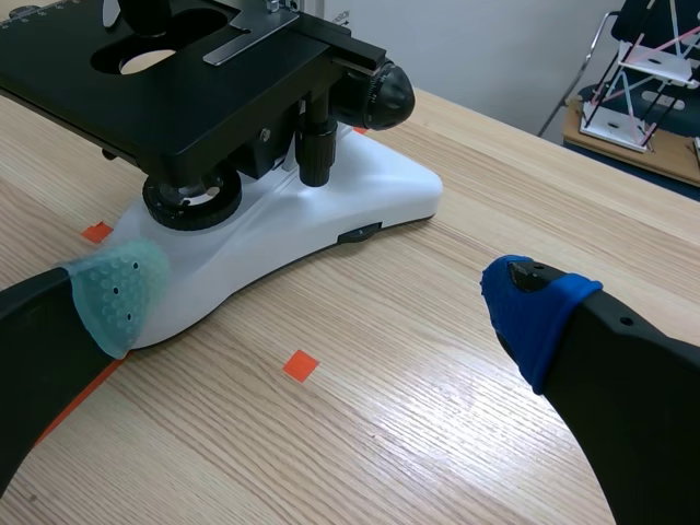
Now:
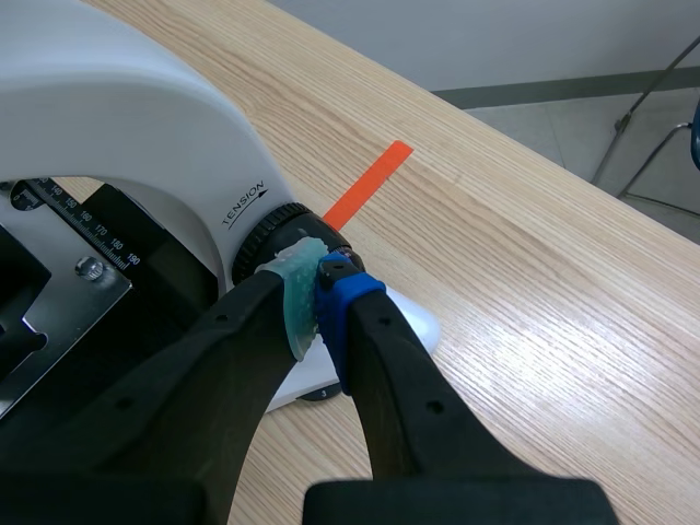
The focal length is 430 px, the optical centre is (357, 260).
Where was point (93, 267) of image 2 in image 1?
[275, 2]
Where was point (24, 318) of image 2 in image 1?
[230, 23]
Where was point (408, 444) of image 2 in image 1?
on the gripper
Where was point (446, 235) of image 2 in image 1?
[426, 154]
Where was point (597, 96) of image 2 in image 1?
hidden
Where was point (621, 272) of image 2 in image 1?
[551, 174]
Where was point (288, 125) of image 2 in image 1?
hidden
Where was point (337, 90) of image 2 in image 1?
hidden
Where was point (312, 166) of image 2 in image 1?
hidden
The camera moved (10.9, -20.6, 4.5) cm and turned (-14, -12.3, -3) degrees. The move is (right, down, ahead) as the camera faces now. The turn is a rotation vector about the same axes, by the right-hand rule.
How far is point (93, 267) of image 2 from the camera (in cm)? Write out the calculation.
Match in image 1: (275, 2)
Lens distortion: small
Without the rotation = (275, 2) rotated by (14, 12.3, 3) degrees = (381, -166)
Disparity in y = -166 - 267 = -433 px
Pixels from centre = -166 - 260 = -426 px
Depth = (focal length * move down - pixels from centre * move ahead) / disparity = (430 * (-20.6) - (-426) * 4.5) / (-433) = (-8858 - (-1917)) / (-433) = -6941 / (-433) = 16.0 cm
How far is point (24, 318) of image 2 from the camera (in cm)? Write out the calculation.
Match in image 1: (230, 23)
Lens distortion: small
Without the rotation = (230, 23) rotated by (14, 12.3, 3) degrees = (329, -130)
Disparity in y = -130 - 318 = -448 px
Pixels from centre = -130 - 260 = -390 px
Depth = (focal length * move down - pixels from centre * move ahead) / disparity = (430 * (-20.6) - (-390) * 4.5) / (-448) = (-8858 - (-1755)) / (-448) = -7103 / (-448) = 15.9 cm
